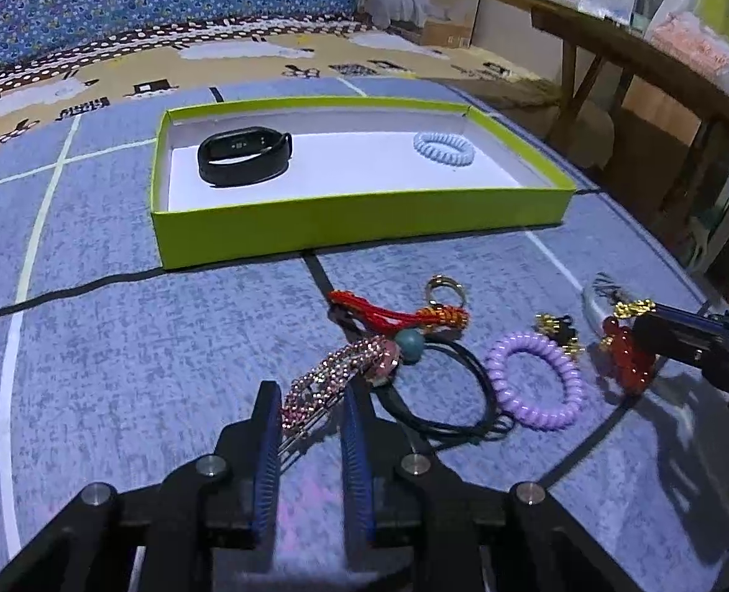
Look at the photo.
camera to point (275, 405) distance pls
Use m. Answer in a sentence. Point (275, 405) appears at a camera distance of 0.107 metres.
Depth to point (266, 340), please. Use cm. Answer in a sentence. In this image, the depth of point (266, 340) is roughly 15.6 centimetres.
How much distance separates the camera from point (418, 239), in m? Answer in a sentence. In camera coordinates, point (418, 239) has a depth of 0.220 metres.
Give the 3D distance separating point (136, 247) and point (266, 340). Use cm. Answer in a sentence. The real-world distance between point (136, 247) and point (266, 340) is approximately 9.6 centimetres.
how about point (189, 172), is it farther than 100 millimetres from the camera yep
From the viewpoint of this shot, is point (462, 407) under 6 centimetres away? nope
